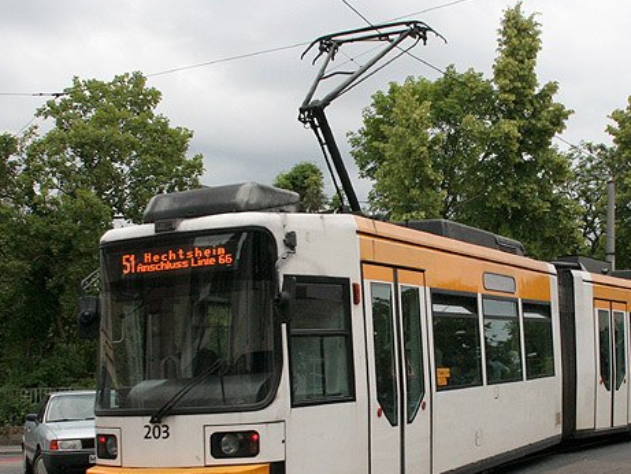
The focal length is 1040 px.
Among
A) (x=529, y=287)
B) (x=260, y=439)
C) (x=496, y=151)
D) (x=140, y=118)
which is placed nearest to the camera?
(x=260, y=439)

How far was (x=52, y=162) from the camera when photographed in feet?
111

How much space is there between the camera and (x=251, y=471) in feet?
26.5

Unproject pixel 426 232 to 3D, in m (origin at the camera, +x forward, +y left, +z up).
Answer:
(11.72, -1.26, 0.05)

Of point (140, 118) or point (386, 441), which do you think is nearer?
point (386, 441)

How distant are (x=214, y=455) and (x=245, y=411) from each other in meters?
0.42

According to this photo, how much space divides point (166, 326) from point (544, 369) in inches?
276

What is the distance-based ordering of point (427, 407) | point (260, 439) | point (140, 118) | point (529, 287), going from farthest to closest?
point (140, 118), point (529, 287), point (427, 407), point (260, 439)

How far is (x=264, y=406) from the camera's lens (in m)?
8.24

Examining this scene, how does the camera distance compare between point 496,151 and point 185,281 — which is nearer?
point 185,281

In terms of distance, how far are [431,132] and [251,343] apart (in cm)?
2672

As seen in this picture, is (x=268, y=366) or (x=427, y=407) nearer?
(x=268, y=366)

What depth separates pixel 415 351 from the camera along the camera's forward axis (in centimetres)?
1012

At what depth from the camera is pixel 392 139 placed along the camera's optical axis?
30583 millimetres

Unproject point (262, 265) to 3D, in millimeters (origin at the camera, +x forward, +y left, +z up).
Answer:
(8530, 433, -231)

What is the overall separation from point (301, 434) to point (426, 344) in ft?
7.59

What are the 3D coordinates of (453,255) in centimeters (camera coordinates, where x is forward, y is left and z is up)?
(1138, -153, -20)

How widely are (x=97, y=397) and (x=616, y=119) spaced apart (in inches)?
1176

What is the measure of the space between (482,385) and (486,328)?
2.38ft

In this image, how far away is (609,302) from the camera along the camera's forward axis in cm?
1677

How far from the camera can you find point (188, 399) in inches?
328

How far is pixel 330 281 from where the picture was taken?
354 inches

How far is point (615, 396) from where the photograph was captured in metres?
16.7
